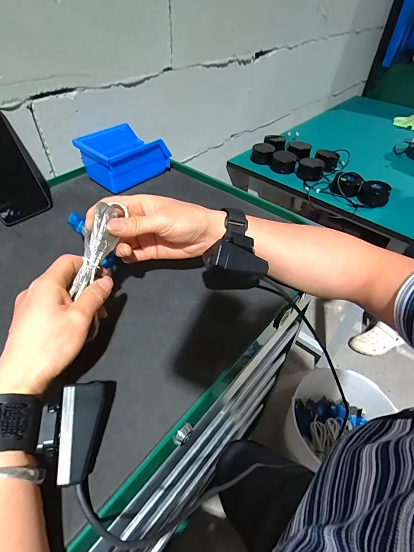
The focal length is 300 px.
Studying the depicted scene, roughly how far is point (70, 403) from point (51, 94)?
503 mm

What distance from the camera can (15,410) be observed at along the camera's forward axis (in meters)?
0.204

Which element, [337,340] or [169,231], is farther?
[337,340]

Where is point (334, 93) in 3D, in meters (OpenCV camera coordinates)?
(0.519, -0.746, 1.239)

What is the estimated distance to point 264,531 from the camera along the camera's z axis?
1.819ft

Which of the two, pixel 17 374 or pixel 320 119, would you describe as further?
pixel 320 119

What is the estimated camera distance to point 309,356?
1.230 metres

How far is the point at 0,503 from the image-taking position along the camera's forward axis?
0.596 ft

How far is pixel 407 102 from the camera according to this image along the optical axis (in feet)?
4.215

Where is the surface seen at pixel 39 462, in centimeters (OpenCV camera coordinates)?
(-12.0, 13.4, 21.7)

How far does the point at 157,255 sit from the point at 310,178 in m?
0.645

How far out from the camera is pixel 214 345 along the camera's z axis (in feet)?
1.086

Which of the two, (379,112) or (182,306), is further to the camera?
(379,112)

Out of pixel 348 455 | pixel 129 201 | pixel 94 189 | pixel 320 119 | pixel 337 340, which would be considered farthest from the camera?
pixel 337 340

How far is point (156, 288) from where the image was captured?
38.6 cm

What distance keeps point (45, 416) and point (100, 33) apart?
60.7 cm

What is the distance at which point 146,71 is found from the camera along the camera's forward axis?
0.615 m

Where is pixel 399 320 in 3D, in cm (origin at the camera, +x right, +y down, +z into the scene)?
(20.6, 4.8, 32.6)

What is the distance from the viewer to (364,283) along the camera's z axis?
35.8 centimetres

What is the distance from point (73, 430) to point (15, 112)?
19.10 inches

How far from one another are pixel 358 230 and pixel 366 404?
1.743 feet

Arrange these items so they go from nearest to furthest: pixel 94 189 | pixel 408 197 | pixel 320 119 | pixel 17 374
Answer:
pixel 17 374
pixel 94 189
pixel 408 197
pixel 320 119

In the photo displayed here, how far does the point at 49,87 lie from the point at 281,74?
0.759 m
